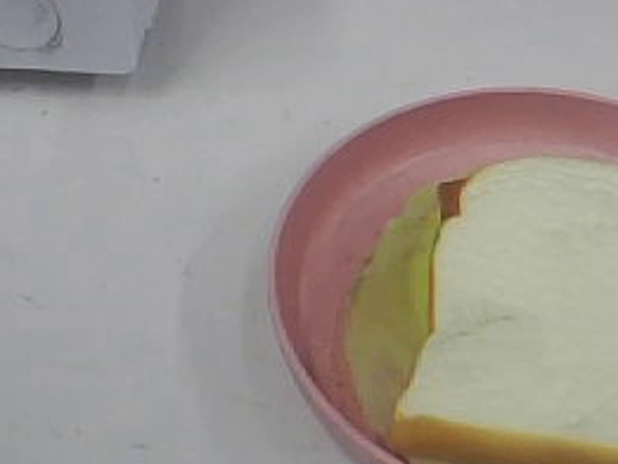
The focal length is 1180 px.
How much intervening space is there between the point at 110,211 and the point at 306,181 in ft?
0.290

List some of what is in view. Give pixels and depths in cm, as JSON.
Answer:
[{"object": "sandwich", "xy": [569, 323], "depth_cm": 38.7}, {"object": "pink plate", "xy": [327, 245], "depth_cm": 46.5}]

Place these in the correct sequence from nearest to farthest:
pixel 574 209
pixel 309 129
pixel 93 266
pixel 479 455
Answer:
pixel 479 455, pixel 574 209, pixel 93 266, pixel 309 129

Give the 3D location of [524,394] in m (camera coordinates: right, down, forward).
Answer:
(0.068, 0.051, 0.369)

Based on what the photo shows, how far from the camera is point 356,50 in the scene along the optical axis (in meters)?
0.569

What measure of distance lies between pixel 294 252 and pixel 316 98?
0.380 feet

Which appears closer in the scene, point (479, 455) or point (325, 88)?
point (479, 455)

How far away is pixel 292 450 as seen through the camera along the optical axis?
41.4 cm

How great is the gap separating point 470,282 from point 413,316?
26 millimetres

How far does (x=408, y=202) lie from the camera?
1.539ft

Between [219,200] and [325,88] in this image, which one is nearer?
[219,200]

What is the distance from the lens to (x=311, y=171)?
463mm

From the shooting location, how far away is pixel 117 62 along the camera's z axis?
524 mm

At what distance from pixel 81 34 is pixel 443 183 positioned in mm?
170

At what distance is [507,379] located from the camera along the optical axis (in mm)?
372

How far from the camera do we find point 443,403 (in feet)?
1.203

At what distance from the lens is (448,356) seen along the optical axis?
0.379 meters

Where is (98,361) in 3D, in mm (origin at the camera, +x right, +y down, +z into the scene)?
(-77, 48, 442)
